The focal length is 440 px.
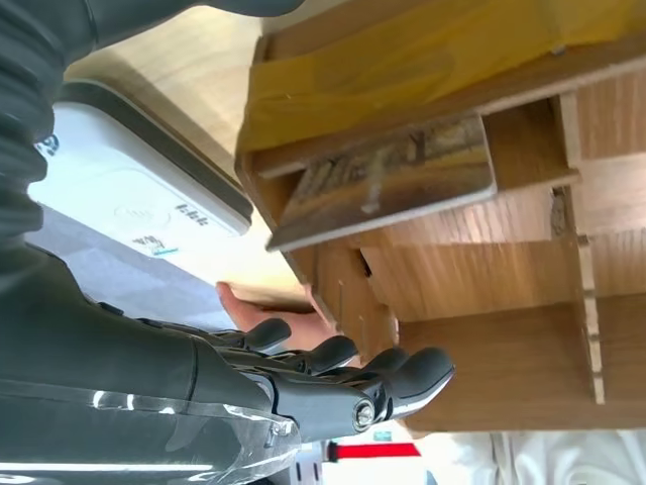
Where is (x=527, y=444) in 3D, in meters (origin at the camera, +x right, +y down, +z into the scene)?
(0.357, 0.352, 0.739)

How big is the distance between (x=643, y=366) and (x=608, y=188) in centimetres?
9.5

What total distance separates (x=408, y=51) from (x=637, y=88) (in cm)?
6.9

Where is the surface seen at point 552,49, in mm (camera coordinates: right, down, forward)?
(60, -50, 111)

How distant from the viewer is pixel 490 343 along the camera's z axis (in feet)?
0.759

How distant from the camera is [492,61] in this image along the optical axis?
4.70 inches

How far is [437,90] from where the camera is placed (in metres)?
0.127

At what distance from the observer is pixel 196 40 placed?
189 mm

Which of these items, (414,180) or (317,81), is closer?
(414,180)

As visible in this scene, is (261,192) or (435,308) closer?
(261,192)

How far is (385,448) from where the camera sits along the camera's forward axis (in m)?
1.468

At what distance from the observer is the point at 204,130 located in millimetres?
239

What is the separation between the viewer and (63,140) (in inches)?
8.05

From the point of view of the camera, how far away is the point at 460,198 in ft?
0.284

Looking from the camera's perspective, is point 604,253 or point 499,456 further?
point 499,456

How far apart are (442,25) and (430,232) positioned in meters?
0.087

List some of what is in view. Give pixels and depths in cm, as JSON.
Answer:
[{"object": "brown printed key card", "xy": [383, 182], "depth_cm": 10.9}, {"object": "box", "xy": [635, 333], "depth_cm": 20.1}, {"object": "reader", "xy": [134, 198], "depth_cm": 24.2}]

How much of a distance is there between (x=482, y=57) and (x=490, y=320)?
0.513ft
